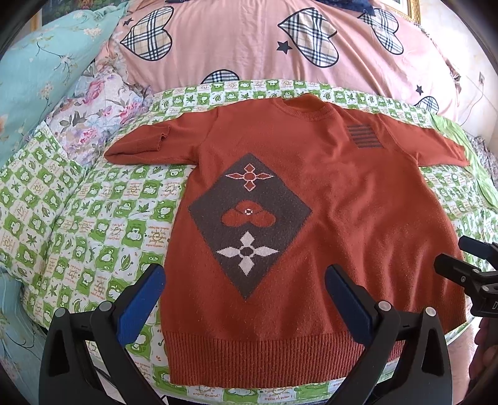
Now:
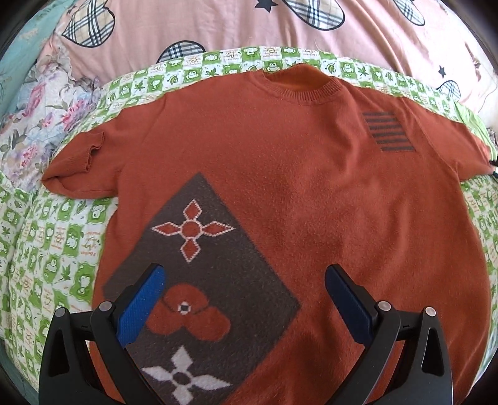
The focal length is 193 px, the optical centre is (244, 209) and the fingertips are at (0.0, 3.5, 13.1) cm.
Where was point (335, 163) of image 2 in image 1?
[326, 152]
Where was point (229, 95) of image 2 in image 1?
[261, 112]
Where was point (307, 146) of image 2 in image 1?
[310, 142]
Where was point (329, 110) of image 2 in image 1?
[324, 124]
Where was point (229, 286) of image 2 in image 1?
[273, 200]
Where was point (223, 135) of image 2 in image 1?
[261, 135]
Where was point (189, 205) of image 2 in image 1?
[247, 166]
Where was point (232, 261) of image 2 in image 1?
[274, 190]
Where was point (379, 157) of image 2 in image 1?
[355, 151]
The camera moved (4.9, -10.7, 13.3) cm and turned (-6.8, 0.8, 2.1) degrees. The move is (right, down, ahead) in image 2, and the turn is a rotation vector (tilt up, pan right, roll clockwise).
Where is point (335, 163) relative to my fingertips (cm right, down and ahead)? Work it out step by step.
Same point in image 1: (326, 152)
Lens distortion: too large to triangulate
Depth ≈ 19.8 cm
Right of the camera ≈ 10.4 cm
Down from the camera ≈ -5.2 cm
From the fingertips = (right, down, depth) − fingertips = (10.4, -5.2, 19.8) − (0.0, 3.5, 13.1) = (10.4, -8.7, 6.7) cm
Would closing now pinch that exact spot? no
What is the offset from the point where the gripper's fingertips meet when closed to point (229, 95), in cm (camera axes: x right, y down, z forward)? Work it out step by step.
Same point in image 1: (261, 112)
Lens distortion: too large to triangulate
Depth ≈ 25.7 cm
Right of the camera ≈ -2.3 cm
Down from the camera ≈ -17.4 cm
From the fingertips = (right, down, depth) − fingertips = (-2.3, -17.4, 25.7) − (0.0, 3.5, 13.1) = (-2.3, -20.9, 12.6) cm
Would closing now pinch that exact spot? no
